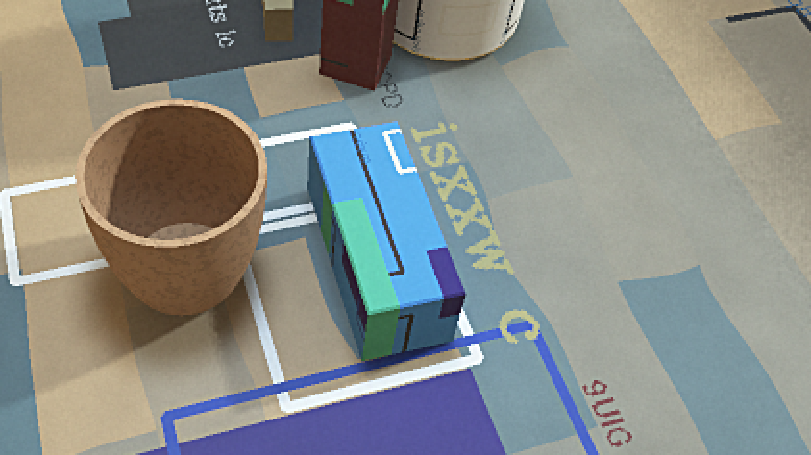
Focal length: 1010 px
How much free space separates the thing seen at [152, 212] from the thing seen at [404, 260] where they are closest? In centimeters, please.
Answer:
2.3
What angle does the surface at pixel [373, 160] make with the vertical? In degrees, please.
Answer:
90
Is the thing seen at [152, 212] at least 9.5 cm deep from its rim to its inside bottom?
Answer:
no
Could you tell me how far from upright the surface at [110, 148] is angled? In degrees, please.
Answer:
2
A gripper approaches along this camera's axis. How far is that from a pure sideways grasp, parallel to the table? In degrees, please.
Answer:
54
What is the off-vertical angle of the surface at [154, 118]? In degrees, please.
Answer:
2
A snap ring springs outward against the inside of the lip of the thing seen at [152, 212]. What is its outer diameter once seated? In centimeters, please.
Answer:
5.4
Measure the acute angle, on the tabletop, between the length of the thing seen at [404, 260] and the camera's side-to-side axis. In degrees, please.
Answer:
73
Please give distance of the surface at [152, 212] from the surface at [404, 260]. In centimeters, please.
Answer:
9.4
